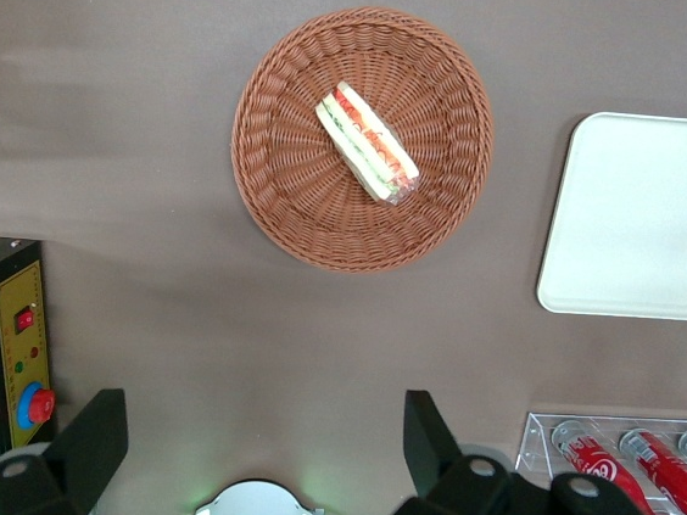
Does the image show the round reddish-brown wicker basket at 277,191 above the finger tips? yes
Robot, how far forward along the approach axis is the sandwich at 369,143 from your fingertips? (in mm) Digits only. 348
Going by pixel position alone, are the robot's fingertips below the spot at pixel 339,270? yes
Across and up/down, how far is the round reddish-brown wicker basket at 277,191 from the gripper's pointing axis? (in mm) left by 19 and up by 49
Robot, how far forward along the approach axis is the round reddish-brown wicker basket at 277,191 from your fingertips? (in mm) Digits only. 430
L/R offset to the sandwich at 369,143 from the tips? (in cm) right by 8.2
